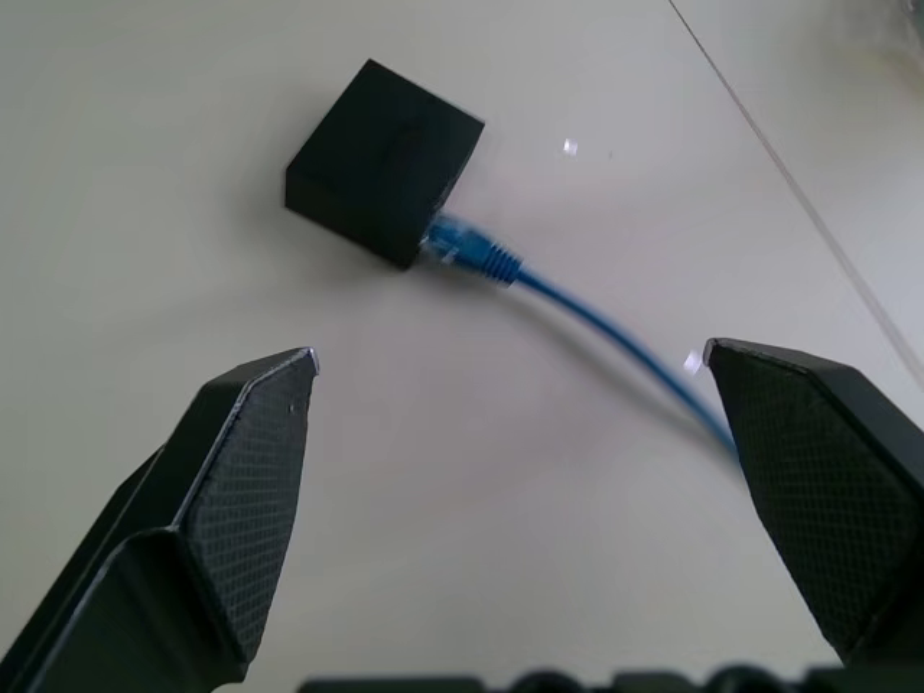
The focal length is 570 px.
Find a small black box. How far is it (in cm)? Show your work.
Position in the image: (383, 159)
Edge pixels: (317, 127), (447, 197)
Size in pixels = sqrt((447 - 317)^2 + (197 - 127)^2) = 148 px
True size ≈ 4.8 cm
Distance from the camera = focal length * true size / size in pixels = 570 * 4.8 / 148 = 18.5 cm
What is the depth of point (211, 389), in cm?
7.7
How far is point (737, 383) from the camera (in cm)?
9.3
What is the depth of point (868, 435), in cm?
6.5
